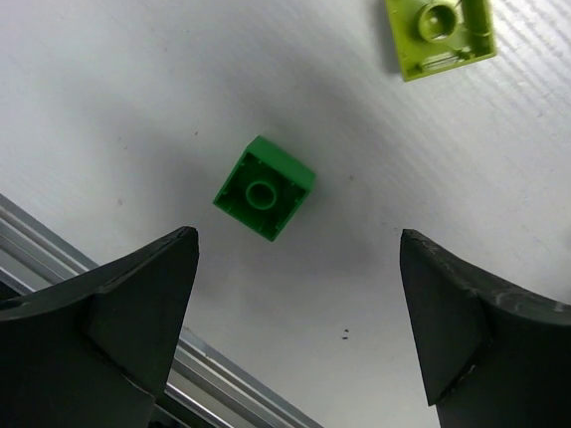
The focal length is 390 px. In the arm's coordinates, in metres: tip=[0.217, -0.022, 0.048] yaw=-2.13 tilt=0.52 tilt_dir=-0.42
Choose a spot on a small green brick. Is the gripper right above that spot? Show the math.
Small green brick: at (271, 183)
Going straight down, the gripper lands at: (307, 198)
Offset right in the picture: about -0.013 m
Offset up in the picture: about 0.015 m
Picture right, in the arm's axes = (cos(yaw), sin(yaw)) = (cos(-2.13), sin(-2.13)) = (-0.531, -0.848)
Picture up, in the arm's axes = (-sin(yaw), cos(yaw)) = (0.848, -0.531)
Move = offset right * picture right + offset up * picture up = -0.013 * (-0.531, -0.848) + 0.015 * (0.848, -0.531) = (0.020, 0.003) m
Goal = tip + move = (0.217, -0.022) + (0.020, 0.003) = (0.237, -0.019) m
Distance to move = sqrt(0.020^2 + 0.003^2) = 0.02022 m
Lined up (within 0.02 m)? 0.02022 >= 0.02, so no
